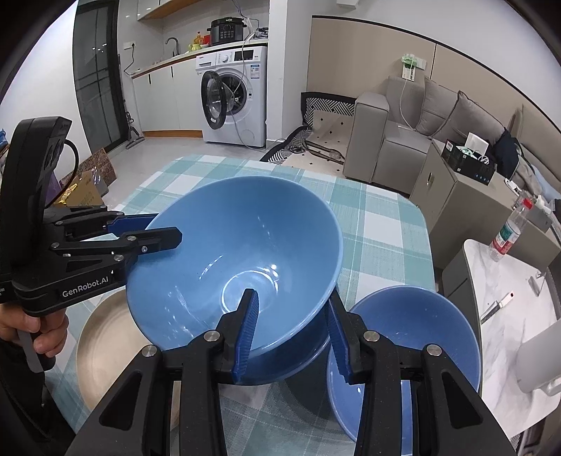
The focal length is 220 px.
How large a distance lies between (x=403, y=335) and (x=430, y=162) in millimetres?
840

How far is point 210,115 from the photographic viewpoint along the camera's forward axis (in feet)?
4.527

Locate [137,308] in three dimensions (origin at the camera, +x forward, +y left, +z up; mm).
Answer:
(121, 111, -48)

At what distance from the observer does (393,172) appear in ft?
3.688

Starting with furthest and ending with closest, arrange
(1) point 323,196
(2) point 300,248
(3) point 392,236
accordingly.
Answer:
(1) point 323,196 → (3) point 392,236 → (2) point 300,248

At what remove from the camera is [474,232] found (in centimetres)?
54.0

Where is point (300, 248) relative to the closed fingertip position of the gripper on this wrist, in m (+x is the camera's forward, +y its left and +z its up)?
(0.063, -0.008, 0.032)

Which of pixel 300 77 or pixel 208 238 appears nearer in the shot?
pixel 208 238

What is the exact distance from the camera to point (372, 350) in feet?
0.226

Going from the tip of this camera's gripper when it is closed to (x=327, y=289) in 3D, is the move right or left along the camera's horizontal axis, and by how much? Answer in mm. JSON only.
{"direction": "right", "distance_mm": 19}

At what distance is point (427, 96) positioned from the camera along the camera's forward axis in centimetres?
102.5

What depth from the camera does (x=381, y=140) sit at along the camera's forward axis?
101.7 centimetres

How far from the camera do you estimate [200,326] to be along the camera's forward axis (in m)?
0.161

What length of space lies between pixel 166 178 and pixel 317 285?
51.0cm

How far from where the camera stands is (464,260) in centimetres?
45.7

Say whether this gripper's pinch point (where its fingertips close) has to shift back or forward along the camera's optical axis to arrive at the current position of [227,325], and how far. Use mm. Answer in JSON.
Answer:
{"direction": "back", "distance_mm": 43}

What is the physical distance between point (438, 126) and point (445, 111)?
138 millimetres

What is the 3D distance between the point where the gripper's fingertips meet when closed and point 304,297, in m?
0.033

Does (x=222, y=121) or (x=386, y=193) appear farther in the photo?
(x=222, y=121)

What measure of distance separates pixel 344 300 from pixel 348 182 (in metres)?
0.297

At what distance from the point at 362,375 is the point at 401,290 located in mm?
155

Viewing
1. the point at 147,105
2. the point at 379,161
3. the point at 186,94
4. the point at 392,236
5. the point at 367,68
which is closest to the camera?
the point at 392,236

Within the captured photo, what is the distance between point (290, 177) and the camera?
0.473m

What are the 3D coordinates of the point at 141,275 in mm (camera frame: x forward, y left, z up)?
(143, 122, -27)

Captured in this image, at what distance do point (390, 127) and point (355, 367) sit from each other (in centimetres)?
150.2

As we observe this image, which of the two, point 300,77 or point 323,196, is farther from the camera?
point 300,77

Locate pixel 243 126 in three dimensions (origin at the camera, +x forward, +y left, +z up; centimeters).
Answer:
(146.5, 37.0, 90.6)
